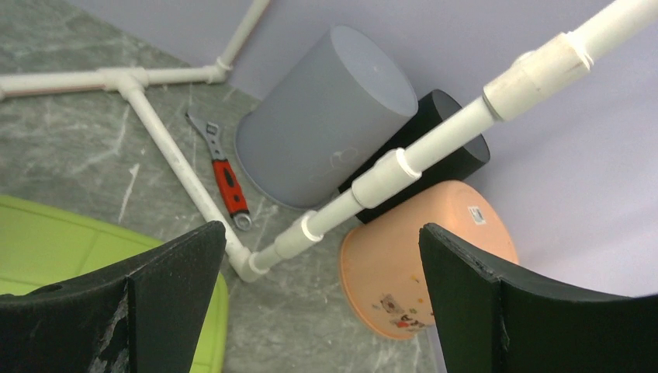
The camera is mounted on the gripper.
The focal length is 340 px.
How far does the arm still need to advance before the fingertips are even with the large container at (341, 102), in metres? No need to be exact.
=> Around 0.33 metres
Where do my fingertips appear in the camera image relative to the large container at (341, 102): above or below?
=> Below
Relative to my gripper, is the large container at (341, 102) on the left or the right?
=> Right
